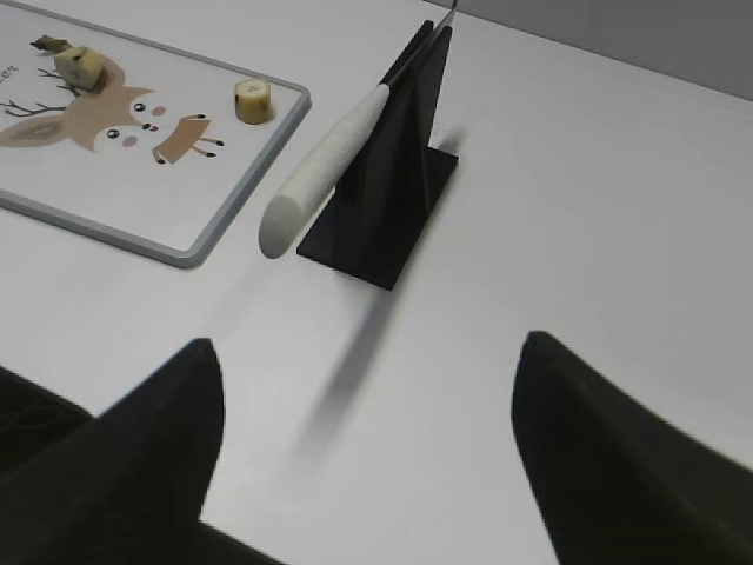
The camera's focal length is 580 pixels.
[request] how far should the hand go to the side and up or down to be in front of the banana seen at x=254, y=91
[reply] 9cm left, 0cm up
[request] Checking: how far is the banana seen at x=254, y=91 from my camera right now?
[reply] roughly 49cm
[request] Report the depth value at the knife.
[reply] roughly 27cm
[request] fingertips to the board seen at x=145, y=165 under 80cm?
[reply] yes
[request] Relative to my gripper, is the knife on the left or the right?
[reply] left
